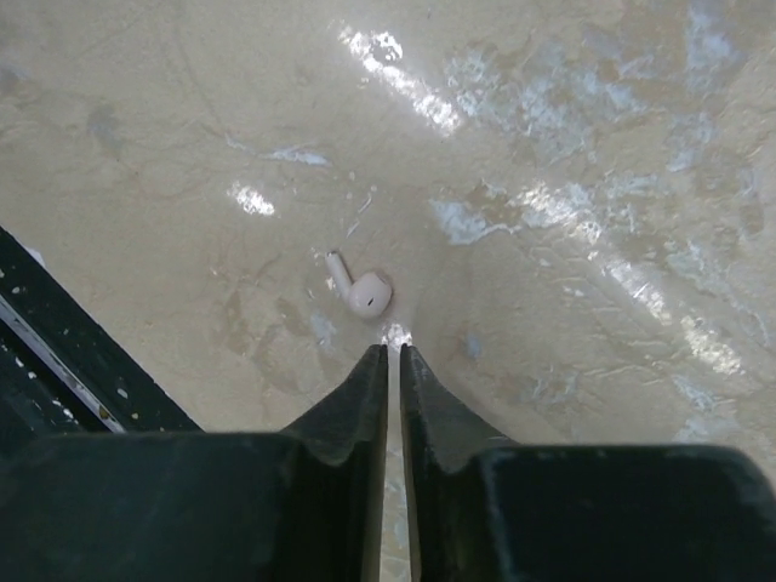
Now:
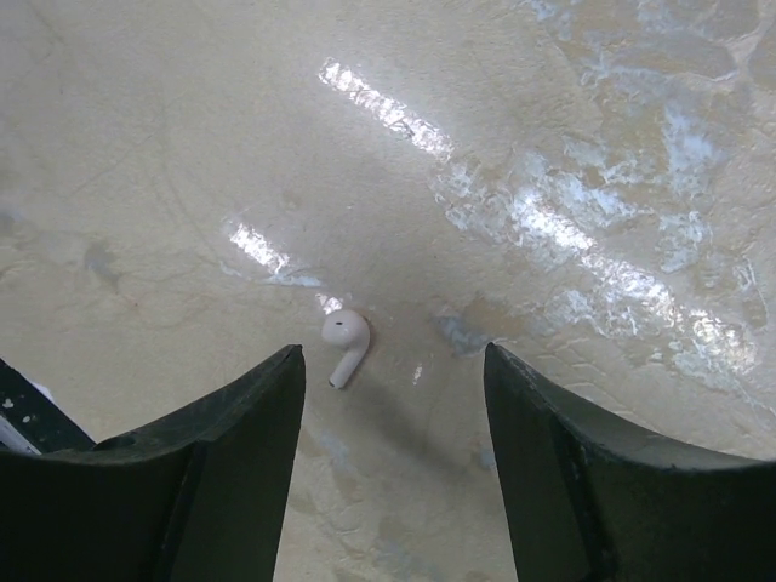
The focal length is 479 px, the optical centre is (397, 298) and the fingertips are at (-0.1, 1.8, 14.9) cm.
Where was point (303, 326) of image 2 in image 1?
[303, 204]
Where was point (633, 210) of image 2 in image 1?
[644, 107]
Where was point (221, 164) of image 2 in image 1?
[235, 34]
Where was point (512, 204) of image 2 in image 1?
[524, 93]
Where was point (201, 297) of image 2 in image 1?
[203, 169]
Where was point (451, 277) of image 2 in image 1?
[456, 163]
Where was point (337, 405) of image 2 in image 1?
[330, 285]
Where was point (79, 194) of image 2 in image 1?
[87, 55]
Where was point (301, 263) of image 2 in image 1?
[307, 140]
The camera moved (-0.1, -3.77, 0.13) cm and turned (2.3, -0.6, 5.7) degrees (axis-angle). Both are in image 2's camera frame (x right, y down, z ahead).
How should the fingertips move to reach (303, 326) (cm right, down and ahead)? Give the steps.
Match in image 1: (303, 204)
Lens distortion: small
Without the rotation = (303, 204) rotated by (-2.3, 0.6, -5.7) degrees = (301, 233)
Shift in y = 233 - 326 = -93 px
Pixels from centre = 233 - 298 = -65 px
Depth = (focal length * move down - pixels from centre * move ahead) / shift = (479 * (-3.77) - (-65) * 0.13) / (-93) = (-1805.83 - (-8.45)) / (-93) = -1797.38 / (-93) = 19.3 cm
Right of the camera = (x - centre x) * depth / focal length = (303 - 397) * 19.3 / 479 = -3.8 cm
Down from the camera = (y - centre y) * depth / focal length = (326 - 298) * 19.3 / 479 = 1.1 cm
From the fingertips = (right, down, depth) - fingertips = (-3.8, 1.1, 19.3) - (-0.1, 1.8, 14.9) = (-3.7, -0.7, 4.4) cm
Would the fingertips close on that exact spot? no
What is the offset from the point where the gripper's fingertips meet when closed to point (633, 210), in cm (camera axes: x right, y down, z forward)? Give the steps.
Match in image 1: (644, 107)
Lens distortion: small
Without the rotation = (644, 107) rotated by (-2.3, 0.6, -5.7) degrees = (627, 105)
Shift in y = 105 - 210 = -105 px
Pixels from centre = 105 - 298 = -193 px
Depth = (focal length * move down - pixels from centre * move ahead) / shift = (479 * (-3.77) - (-193) * 0.13) / (-105) = (-1805.83 - (-25.09)) / (-105) = -1780.74 / (-105) = 17.0 cm
Right of the camera = (x - centre x) * depth / focal length = (633 - 397) * 17.0 / 479 = 8.4 cm
Down from the camera = (y - centre y) * depth / focal length = (210 - 298) * 17.0 / 479 = -3.1 cm
From the fingertips = (right, down, depth) - fingertips = (8.4, -3.1, 17.0) - (-0.1, 1.8, 14.9) = (8.5, -4.9, 2.1) cm
Would the fingertips close on that exact spot? no
